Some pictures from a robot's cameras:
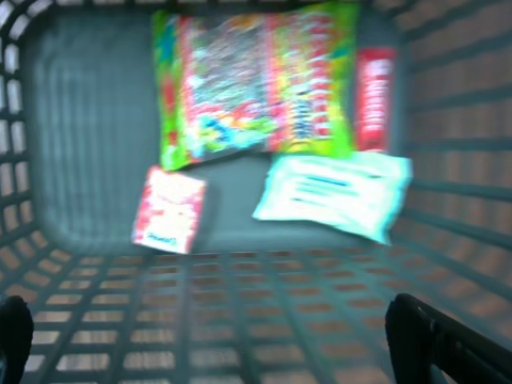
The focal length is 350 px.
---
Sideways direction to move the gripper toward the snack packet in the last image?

left

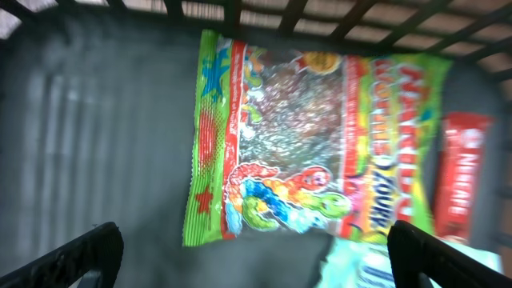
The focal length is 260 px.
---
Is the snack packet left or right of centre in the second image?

right

